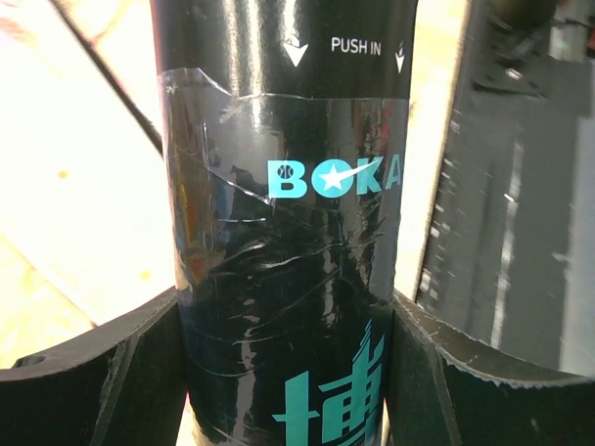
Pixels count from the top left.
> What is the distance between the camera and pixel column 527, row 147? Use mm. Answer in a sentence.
From the viewpoint of this photo, pixel column 527, row 147 is 346 mm away.
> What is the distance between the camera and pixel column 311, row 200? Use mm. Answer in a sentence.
From the viewpoint of this photo, pixel column 311, row 200 is 80 mm away.
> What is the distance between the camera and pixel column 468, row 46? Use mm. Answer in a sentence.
From the viewpoint of this photo, pixel column 468, row 46 is 397 mm away.
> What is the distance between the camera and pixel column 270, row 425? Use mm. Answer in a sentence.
From the viewpoint of this photo, pixel column 270, row 425 is 94 mm away.
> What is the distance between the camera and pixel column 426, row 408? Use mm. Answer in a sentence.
From the viewpoint of this photo, pixel column 426, row 408 is 79 mm away.
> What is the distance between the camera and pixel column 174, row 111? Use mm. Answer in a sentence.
From the viewpoint of this photo, pixel column 174, row 111 is 82 mm away.
